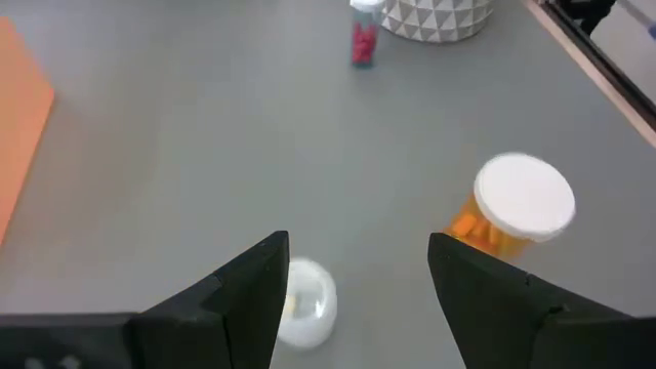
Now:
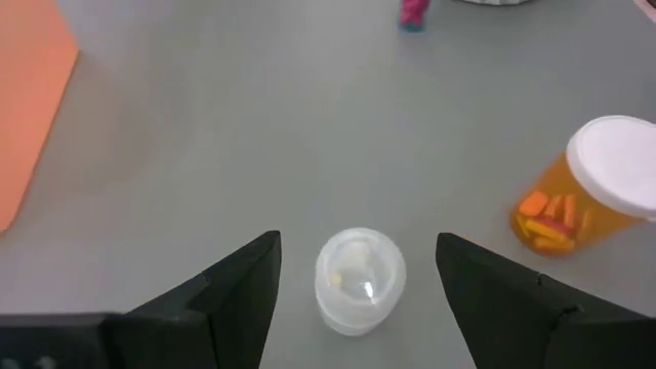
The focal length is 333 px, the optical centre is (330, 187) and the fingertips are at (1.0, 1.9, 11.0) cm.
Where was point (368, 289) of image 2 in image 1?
[317, 306]
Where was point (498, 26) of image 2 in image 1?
[440, 62]
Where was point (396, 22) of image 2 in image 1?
[349, 59]
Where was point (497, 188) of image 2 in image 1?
[436, 210]
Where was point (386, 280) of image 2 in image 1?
[323, 299]
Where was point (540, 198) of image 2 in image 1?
[470, 220]
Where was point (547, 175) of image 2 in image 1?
[469, 202]
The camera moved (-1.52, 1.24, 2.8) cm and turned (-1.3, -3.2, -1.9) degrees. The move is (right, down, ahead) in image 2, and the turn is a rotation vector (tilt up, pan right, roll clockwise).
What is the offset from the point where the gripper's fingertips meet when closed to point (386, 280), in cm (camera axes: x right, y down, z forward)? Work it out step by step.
Same point in image 1: (323, 299)
Lens distortion: small
Without the rotation = (323, 299) rotated by (1.3, 3.2, 1.9) degrees = (338, 291)
Disparity in x = 338 - 386 = -48 px
Pixels from centre = 338 - 330 = 8 px
Depth = (focal length * move right - pixels from centre * move ahead) / disparity = (333 * (-1.52) - 8 * 2.8) / (-48) = (-506.16 - 22.4) / (-48) = -528.56 / (-48) = 11.0 cm
Right of the camera = (x - centre x) * depth / focal length = (386 - 330) * 11.0 / 333 = 1.8 cm
Down from the camera = (y - centre y) * depth / focal length = (280 - 187) * 11.0 / 333 = 3.1 cm
From the fingertips = (right, down, depth) - fingertips = (1.8, 3.1, 11.0) - (1.0, 1.9, 11.0) = (0.8, 1.2, 0.0) cm
Between the fingers? maybe
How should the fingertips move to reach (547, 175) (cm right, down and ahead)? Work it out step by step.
Same point in image 1: (469, 202)
Lens distortion: small
Without the rotation = (469, 202) rotated by (1.3, 3.2, 1.9) degrees = (491, 200)
Disparity in x = 491 - 547 = -56 px
Pixels from centre = 491 - 330 = 161 px
Depth = (focal length * move right - pixels from centre * move ahead) / disparity = (333 * (-1.52) - 161 * 2.8) / (-56) = (-506.16 - 450.8) / (-56) = -956.96 / (-56) = 17.1 cm
Right of the camera ~ 11.3 cm
Down from the camera ~ -0.6 cm
From the fingertips = (right, down, depth) - fingertips = (11.3, -0.6, 17.1) - (1.0, 1.9, 11.0) = (10.3, -2.5, 6.1) cm
Between the fingers? no
